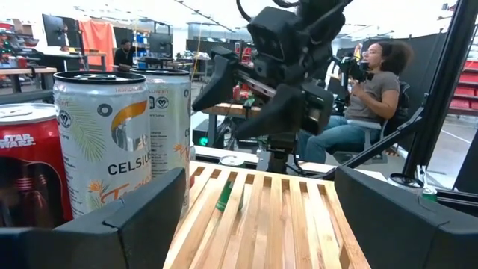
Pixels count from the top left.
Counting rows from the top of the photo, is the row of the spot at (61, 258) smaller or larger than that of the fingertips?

larger

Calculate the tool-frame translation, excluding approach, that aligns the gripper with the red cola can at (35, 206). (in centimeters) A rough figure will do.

left by 16 centimeters, then down by 5 centimeters

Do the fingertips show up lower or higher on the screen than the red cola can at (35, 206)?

higher

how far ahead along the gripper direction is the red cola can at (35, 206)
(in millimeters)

52 millimeters

